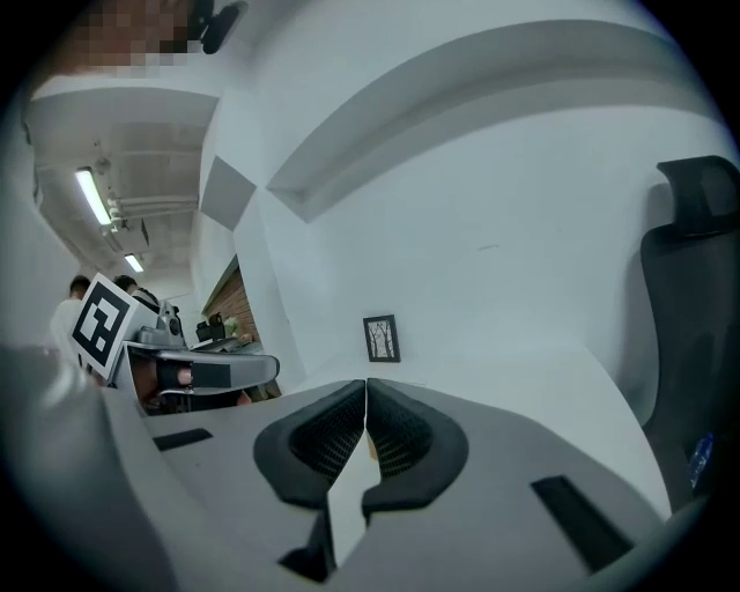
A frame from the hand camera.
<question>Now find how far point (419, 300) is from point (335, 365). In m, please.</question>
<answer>Around 0.380 m</answer>
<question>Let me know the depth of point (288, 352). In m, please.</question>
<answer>Around 0.612 m</answer>
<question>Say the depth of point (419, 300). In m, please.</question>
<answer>Around 0.488 m</answer>
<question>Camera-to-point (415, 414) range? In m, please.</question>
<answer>Around 0.060 m</answer>
